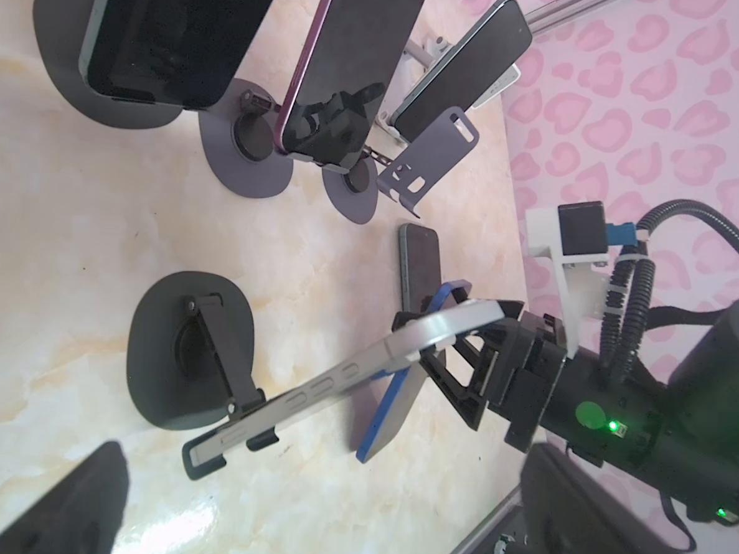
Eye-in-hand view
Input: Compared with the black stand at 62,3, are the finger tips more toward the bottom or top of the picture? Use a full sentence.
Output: The finger tips are nearer the bottom of the picture than the black stand at 62,3.
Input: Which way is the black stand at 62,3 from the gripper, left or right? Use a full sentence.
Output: From the hand's current position, the black stand at 62,3 is to the left.
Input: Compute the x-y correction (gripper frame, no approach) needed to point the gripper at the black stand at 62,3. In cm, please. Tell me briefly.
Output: Move 13.3 cm to the left and 8.8 cm up.
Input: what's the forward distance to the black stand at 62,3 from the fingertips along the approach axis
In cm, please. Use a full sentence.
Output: The approach depth from the fingertips to the black stand at 62,3 is about 18.4 cm.
